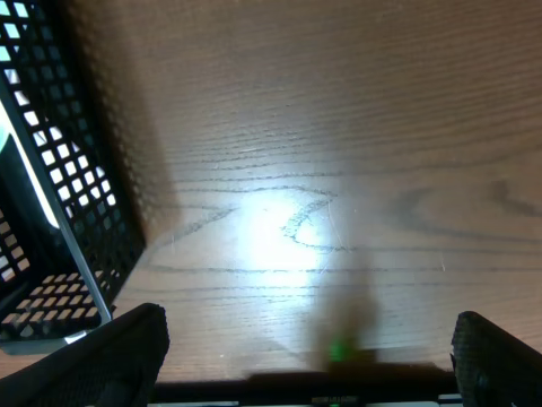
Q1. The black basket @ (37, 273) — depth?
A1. About 32.7 centimetres

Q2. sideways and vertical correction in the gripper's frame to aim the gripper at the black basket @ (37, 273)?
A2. 24.4 centimetres to the left and 12.3 centimetres down

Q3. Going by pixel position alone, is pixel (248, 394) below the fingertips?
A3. Yes

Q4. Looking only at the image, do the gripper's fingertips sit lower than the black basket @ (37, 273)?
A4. Yes

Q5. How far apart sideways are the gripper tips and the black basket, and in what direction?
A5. 24.4 centimetres to the left

